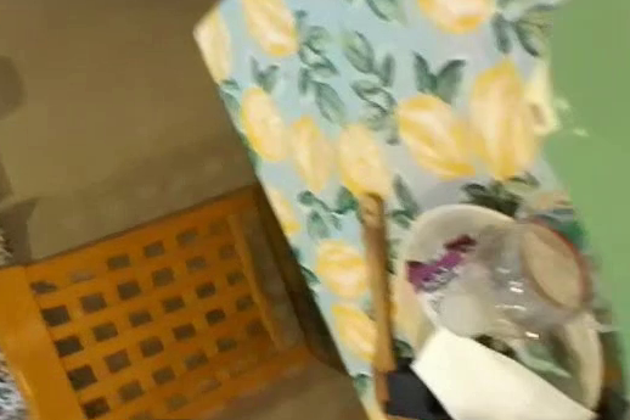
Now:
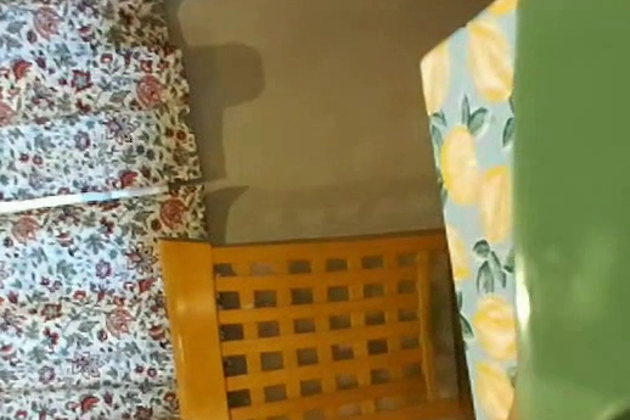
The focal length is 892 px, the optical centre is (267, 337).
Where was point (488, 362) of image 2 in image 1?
[341, 303]
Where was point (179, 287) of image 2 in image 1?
[2, 317]
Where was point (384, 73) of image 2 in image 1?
[144, 48]
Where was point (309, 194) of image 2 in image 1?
[103, 188]
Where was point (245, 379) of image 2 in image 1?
[96, 387]
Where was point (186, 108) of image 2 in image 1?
out of view
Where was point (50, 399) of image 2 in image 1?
out of view
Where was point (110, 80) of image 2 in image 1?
out of view
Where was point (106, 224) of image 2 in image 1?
out of view
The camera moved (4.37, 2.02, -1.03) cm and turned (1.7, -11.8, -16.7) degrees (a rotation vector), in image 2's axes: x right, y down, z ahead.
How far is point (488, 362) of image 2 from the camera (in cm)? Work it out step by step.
Same point in image 1: (341, 303)
Lens distortion: small
Without the rotation = (341, 303) rotated by (-1.7, 11.8, 16.7) degrees = (532, 379)
Parallax in x = 532 - 488 = 44 px
Pixels from centre = 532 - 267 = 265 px
Depth = (focal length * move right - pixels from centre * move ahead) / parallax = (892 * 4.37 - 265 * (-1.03)) / 44 = (3898.04 - (-272.95)) / 44 = 4170.99 / 44 = 94.8 cm
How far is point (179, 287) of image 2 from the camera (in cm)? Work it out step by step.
Same point in image 1: (2, 317)
Lens distortion: small
Without the rotation = (2, 317) rotated by (-1.7, 11.8, 16.7) degrees = (203, 297)
Parallax in x = 203 - 179 = 24 px
Pixels from centre = 203 - 267 = -64 px
Depth = (focal length * move right - pixels from centre * move ahead) / parallax = (892 * 4.37 - (-64) * (-1.03)) / 24 = (3898.04 - 65.92) / 24 = 3832.12 / 24 = 159.7 cm
